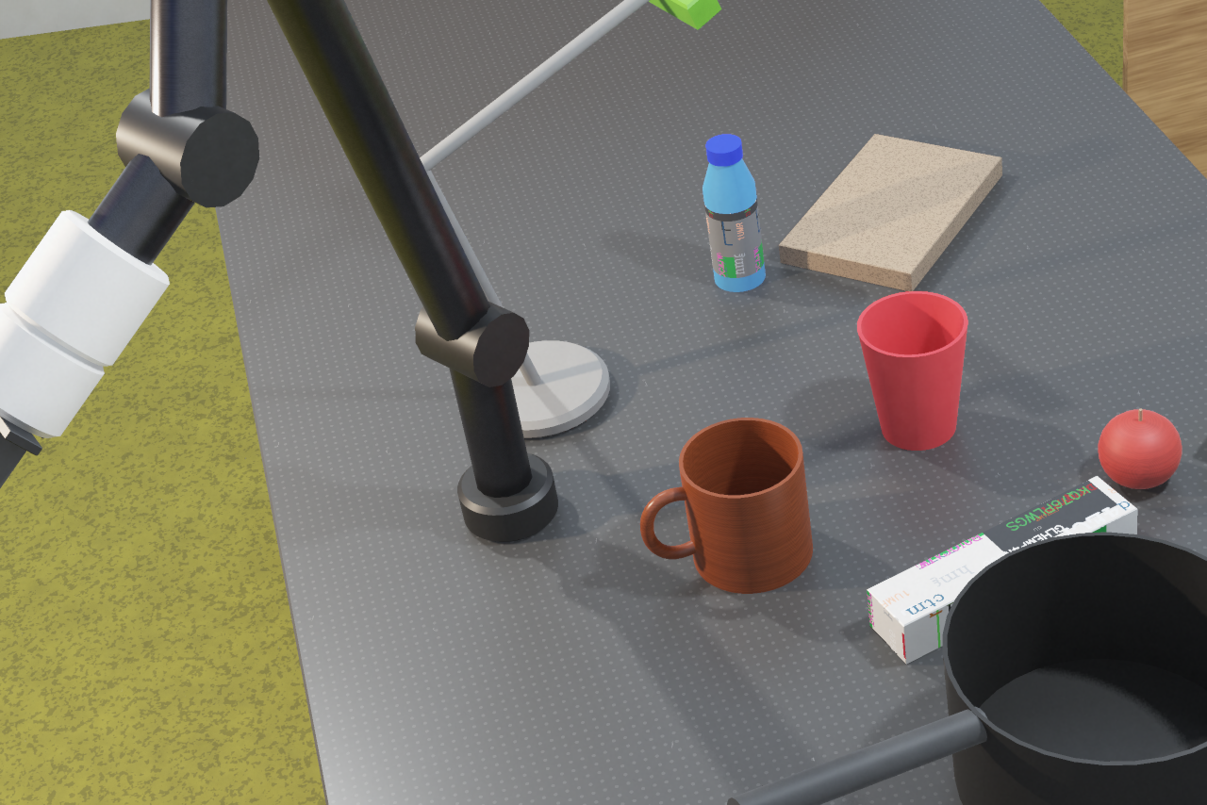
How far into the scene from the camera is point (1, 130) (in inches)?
150.36

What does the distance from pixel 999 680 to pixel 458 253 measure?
47.1 centimetres

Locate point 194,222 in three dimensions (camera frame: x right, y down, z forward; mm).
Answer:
(-673, -296, 3475)

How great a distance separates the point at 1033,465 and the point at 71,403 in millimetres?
743

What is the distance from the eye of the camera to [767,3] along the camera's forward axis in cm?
223.9

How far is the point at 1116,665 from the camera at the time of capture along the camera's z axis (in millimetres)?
1430

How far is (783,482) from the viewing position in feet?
4.888

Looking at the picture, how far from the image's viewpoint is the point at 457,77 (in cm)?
220.7

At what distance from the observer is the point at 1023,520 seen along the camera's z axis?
4.936 feet

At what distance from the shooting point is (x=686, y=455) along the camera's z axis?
1534 millimetres

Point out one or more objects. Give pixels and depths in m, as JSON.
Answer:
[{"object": "cup", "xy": [915, 381], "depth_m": 1.585}, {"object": "bottle", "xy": [732, 217], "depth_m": 1.789}]

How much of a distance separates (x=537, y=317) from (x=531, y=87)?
301 mm

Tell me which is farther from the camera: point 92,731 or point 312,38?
point 92,731

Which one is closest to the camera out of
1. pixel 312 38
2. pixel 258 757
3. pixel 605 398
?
pixel 312 38

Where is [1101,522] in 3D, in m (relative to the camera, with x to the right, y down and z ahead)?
(0.352, 0.085, 1.492)

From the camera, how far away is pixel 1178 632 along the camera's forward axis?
1.393m

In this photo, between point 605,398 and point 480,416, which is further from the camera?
point 605,398

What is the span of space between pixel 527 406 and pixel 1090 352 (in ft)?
1.500
